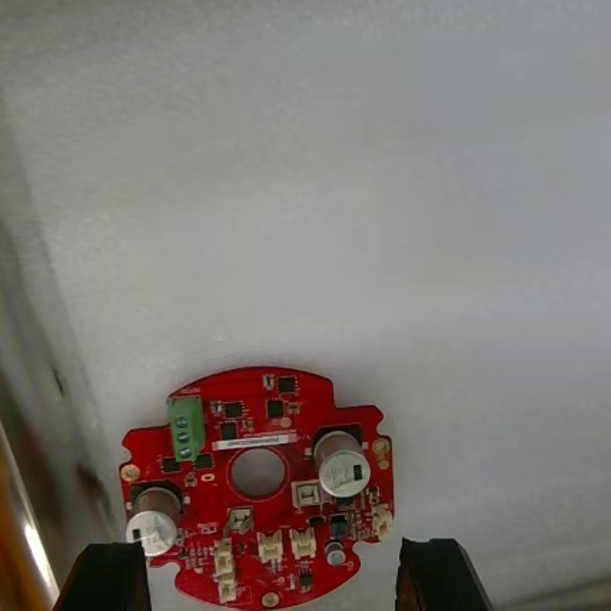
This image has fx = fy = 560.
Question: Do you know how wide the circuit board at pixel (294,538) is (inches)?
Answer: 3.6

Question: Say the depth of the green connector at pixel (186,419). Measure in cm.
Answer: 17.7

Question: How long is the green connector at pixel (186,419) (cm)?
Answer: 2.0

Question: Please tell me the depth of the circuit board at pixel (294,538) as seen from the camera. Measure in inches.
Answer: 7.6

